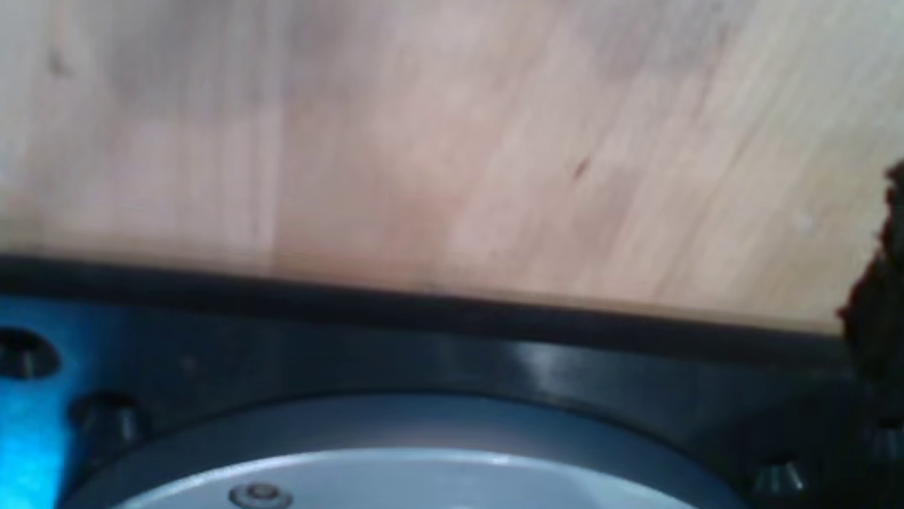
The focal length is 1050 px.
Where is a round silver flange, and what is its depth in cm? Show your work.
Position in the image: (406, 489)
Opposite edges: (82, 489), (726, 489)
Span in pixels = 726 - 82 = 644 px
Real span ≈ 9.1 cm
Depth = focal length * real span / span in pixels = 1050 * 9.1 / 644 = 14.8 cm
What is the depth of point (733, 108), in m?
0.116
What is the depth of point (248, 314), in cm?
13.5
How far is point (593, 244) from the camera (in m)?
0.132
